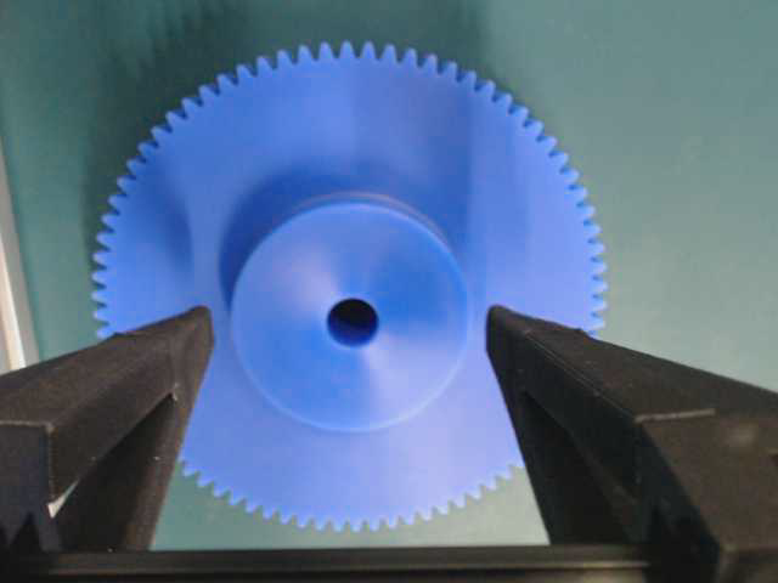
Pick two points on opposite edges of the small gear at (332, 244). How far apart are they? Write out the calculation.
Actual span ~ 12.4 cm
Endpoints: (227, 74), (482, 486)
Span in pixels = sqrt((482 - 227)**2 + (486 - 74)**2) = 485 px
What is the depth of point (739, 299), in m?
0.204
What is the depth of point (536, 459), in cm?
13.7
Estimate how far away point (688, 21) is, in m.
0.184
